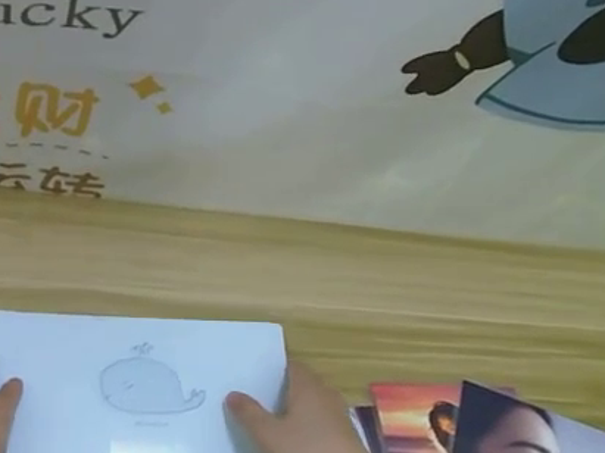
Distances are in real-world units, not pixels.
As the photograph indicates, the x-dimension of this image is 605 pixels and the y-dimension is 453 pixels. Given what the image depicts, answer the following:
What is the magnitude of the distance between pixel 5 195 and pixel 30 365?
0.650 feet

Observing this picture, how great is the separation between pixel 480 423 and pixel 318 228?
23.0cm

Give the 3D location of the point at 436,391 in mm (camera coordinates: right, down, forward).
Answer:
(105, 149, 640)

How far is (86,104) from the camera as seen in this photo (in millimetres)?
561

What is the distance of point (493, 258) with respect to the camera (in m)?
0.769

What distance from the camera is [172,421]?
20.55 inches

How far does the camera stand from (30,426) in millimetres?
489

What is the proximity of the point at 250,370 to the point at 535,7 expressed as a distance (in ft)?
1.066

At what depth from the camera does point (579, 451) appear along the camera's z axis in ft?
2.113

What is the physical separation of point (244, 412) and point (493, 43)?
314 millimetres

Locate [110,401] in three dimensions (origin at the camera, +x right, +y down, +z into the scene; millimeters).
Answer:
(-134, 138, 517)

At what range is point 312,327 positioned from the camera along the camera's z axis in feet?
2.123

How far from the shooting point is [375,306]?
68.3 cm

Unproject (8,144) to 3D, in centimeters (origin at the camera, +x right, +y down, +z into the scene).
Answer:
(-23.5, -7.4, 58.5)

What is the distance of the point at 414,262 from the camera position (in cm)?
73.4

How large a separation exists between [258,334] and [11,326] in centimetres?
18.7

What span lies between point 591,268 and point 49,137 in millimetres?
532

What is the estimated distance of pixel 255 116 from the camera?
0.593 m
